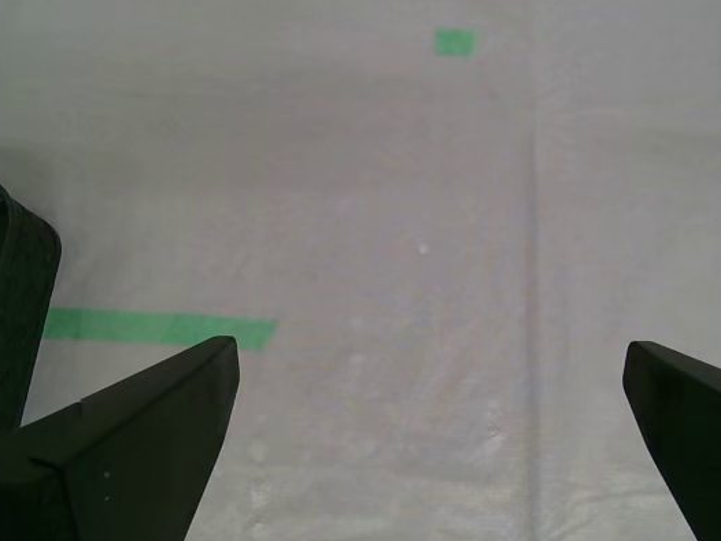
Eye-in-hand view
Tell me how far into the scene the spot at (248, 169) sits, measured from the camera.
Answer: 34.7 centimeters
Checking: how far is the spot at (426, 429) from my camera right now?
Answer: 31.7 centimeters
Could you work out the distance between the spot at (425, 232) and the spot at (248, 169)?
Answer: 12.2 centimeters
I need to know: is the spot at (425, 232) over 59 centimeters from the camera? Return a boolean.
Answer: False
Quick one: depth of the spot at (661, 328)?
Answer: 32.6 centimeters
